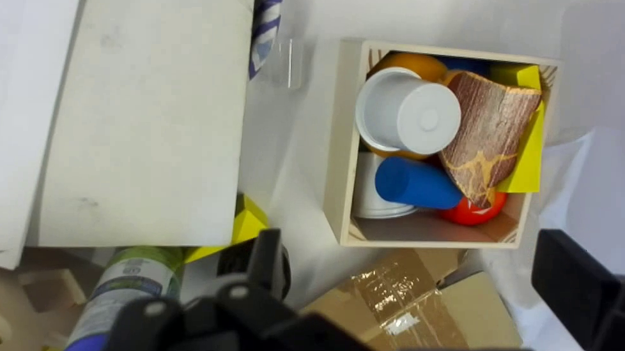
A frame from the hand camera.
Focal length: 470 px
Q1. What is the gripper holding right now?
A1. Nothing, it looks empty.

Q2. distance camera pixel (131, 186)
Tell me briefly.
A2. The picture puts pixel (131, 186) at a depth of 284 mm.

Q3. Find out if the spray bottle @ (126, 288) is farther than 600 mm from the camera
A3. No

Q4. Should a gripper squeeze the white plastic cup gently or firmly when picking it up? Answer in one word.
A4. Gently

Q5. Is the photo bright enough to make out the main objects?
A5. Yes, the scene is well lit and the main objects are easy to make out.

